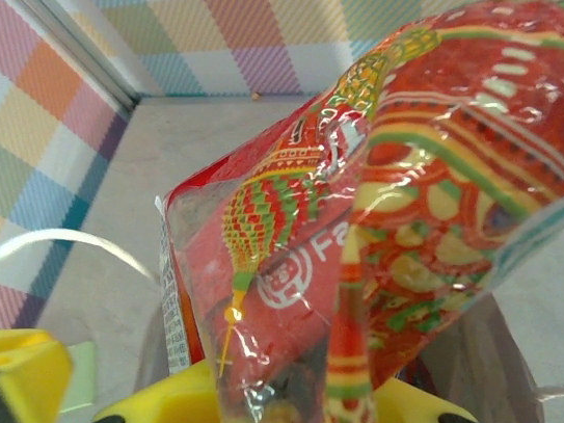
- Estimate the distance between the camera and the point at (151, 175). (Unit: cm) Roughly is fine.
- roughly 63 cm
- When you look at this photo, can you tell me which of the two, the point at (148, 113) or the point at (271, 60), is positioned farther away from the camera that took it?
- the point at (148, 113)
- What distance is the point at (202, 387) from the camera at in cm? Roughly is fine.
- roughly 7 cm
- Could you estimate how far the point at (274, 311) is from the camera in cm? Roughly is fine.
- roughly 6 cm
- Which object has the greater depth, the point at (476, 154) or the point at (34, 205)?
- the point at (34, 205)
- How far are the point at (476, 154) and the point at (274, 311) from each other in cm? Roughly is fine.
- roughly 4 cm
